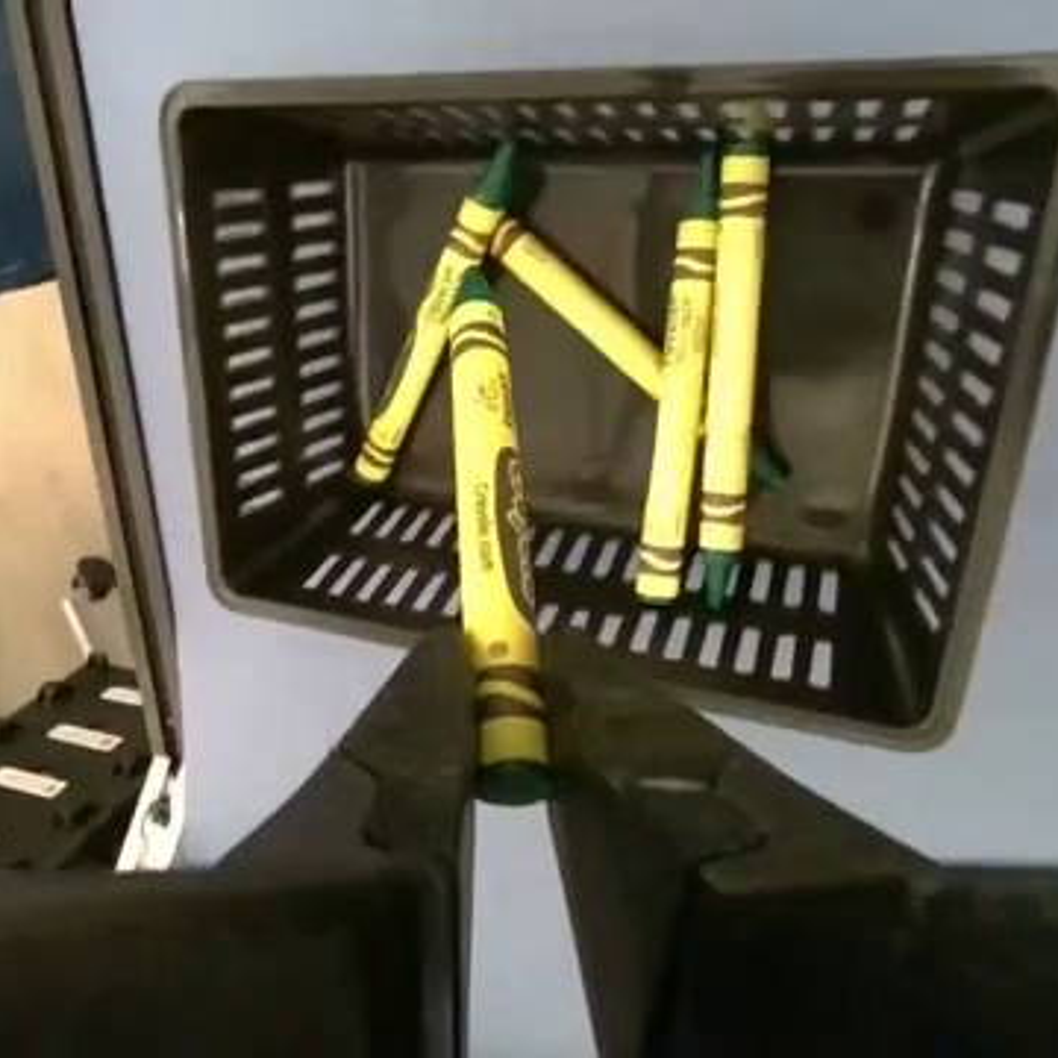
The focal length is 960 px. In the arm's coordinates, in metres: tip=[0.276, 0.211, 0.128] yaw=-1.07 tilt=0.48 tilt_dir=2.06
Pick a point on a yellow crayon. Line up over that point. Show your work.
Yellow crayon: at (492, 530)
Spot straight below the gripper: (696, 463)
Error right in the picture ≈ -0.006 m
Error up in the picture ≈ 0.016 m (measured in the arm's xy plane; from this camera angle, the point appears below the landing spot)
Picture right, in the arm's axes = (cos(yaw), sin(yaw)) = (cos(-1.07), sin(-1.07)) = (0.480, -0.877)
Picture up, in the arm's axes = (-sin(yaw), cos(yaw)) = (0.877, 0.480)
Move = error right * picture right + error up * picture up = -0.006 * (0.480, -0.877) + 0.016 * (0.877, 0.480) = (0.011, 0.013) m
Target = tip + move = (0.276, 0.211) + (0.011, 0.013) = (0.287, 0.224) m
Distance to move = sqrt(0.011^2 + 0.013^2) = 0.017 m
Lined up before moving (within 0.02 m)? 0.017 < 0.02, so yes
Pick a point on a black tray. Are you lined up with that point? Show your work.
Black tray: at (1006, 354)
Spot straight below the gripper: (696, 463)
Error right in the picture ≈ 0.049 m
Error up in the picture ≈ 0.030 m
Picture right, in the arm's axes = (cos(yaw), sin(yaw)) = (cos(-1.07), sin(-1.07)) = (0.480, -0.877)
Picture up, in the arm's axes = (-sin(yaw), cos(yaw)) = (0.877, 0.480)
Move = error right * picture right + error up * picture up = 0.049 * (0.480, -0.877) + 0.030 * (0.877, 0.480) = (0.050, -0.029) m
Target = tip + move = (0.276, 0.211) + (0.050, -0.029) = (0.326, 0.182) m
Distance to move = sqrt(0.050^2 + (-0.029)^2) = 0.058 m
Lined up (within 0.02 m)? 0.058 >= 0.02, so no
